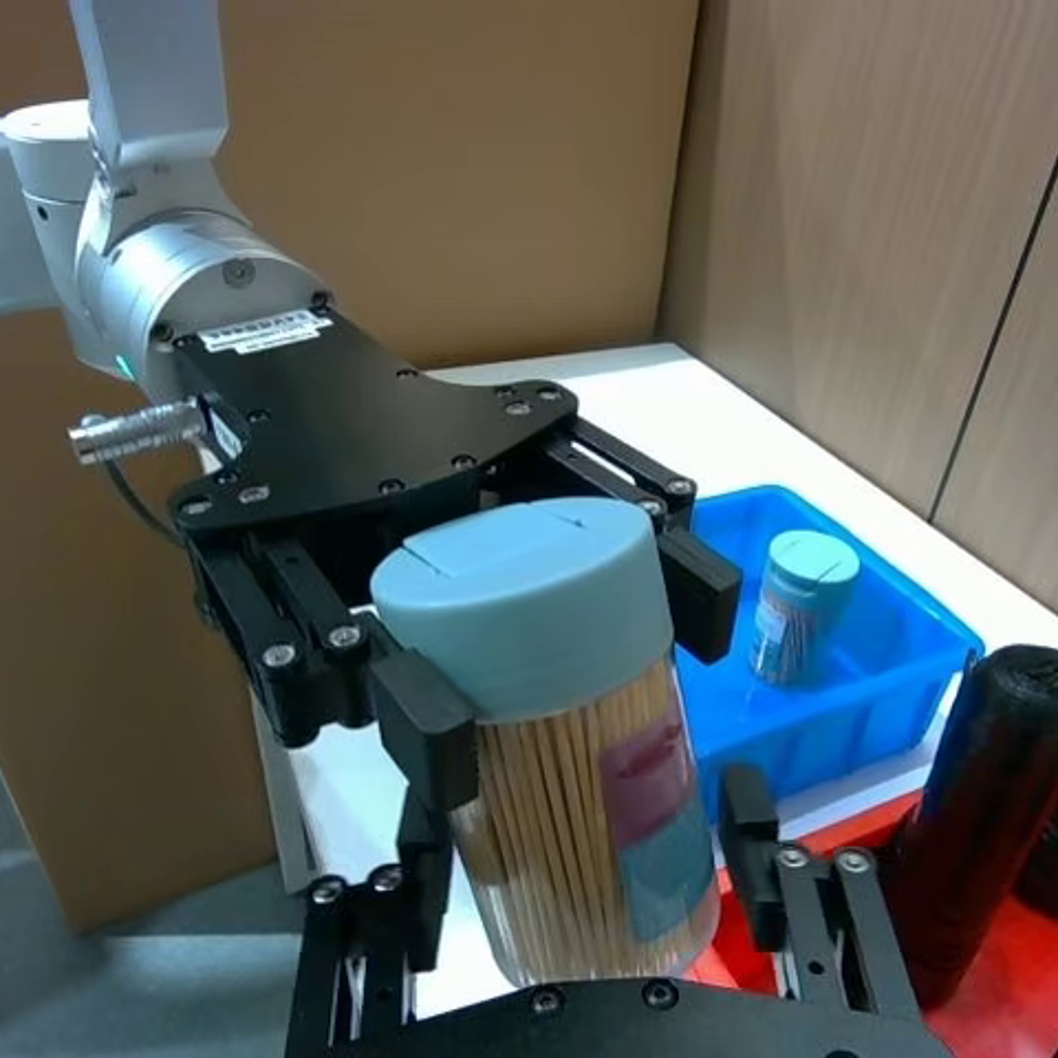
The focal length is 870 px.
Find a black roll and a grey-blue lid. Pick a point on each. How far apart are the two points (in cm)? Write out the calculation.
Black roll: at (1026, 704), depth ≈ 27.2 cm
Grey-blue lid: at (532, 600), depth ≈ 12.8 cm
Difference in the image plane ≈ 15.7 cm
Depth difference = 27.2 - 12.8 = 14.4 cm
Distance = √(difference in the image plane² + depth difference²) = √(15.7² + 14.4²) = 21.3 cm
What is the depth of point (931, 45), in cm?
58.1
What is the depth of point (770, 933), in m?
0.134
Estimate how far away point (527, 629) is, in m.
0.129
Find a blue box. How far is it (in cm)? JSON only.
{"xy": [812, 732], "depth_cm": 41.1}
